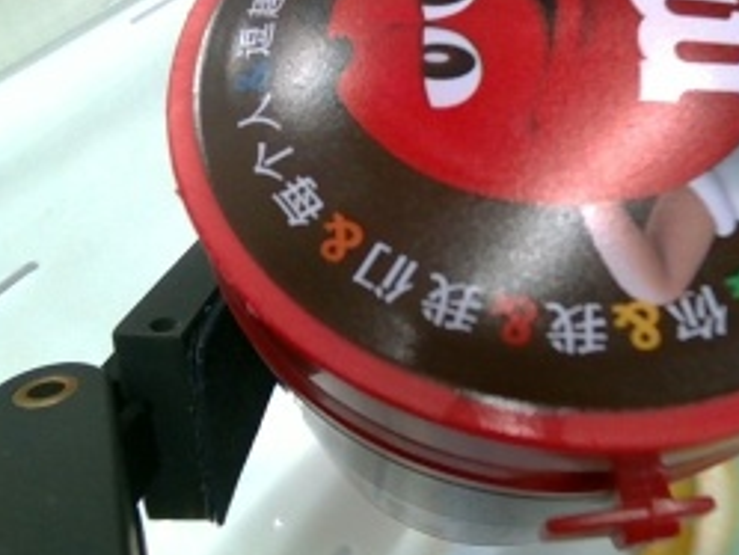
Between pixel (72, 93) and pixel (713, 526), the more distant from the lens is pixel (72, 93).
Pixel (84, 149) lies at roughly 21.6 cm from the camera.
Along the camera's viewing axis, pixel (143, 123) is 22.2 cm out.
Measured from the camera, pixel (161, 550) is 17.0 cm away.
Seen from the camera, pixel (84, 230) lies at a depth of 20.4 cm.
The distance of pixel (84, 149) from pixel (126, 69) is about 3.5 cm.
